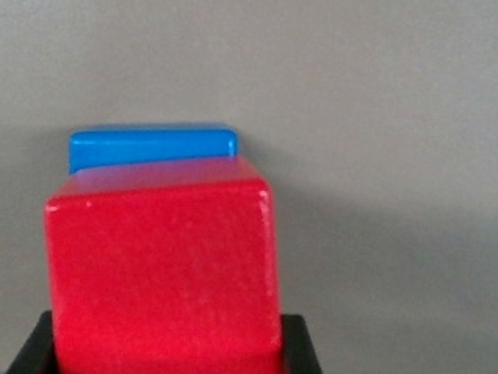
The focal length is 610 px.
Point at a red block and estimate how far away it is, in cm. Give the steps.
Position in the image: (163, 291)
Endpoints: (52, 293), (275, 275)
Apparent size = √((275 - 52)² + (293 - 275)²) = 224 px
Real size ≈ 4.9 cm
Depth = focal length × real size / apparent size = 610 × 4.9 / 224 = 13.3 cm
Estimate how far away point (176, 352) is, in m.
0.133
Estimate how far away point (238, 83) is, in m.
0.224
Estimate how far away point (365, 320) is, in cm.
23.1
